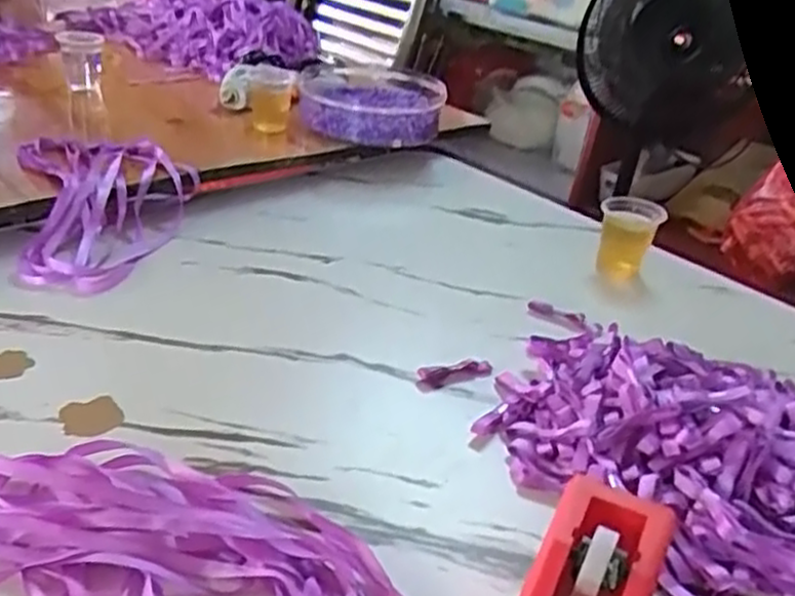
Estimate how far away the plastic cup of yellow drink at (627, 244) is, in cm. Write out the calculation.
Opposite edges: (625, 196), (625, 281)
True size ≈ 9.0 cm
Apparent size = 281 - 196 = 85 px
Focal length ≈ 760 px
Distance from the camera = focal length * true size / apparent size = 760 * 9.0 / 85 = 80.5 cm
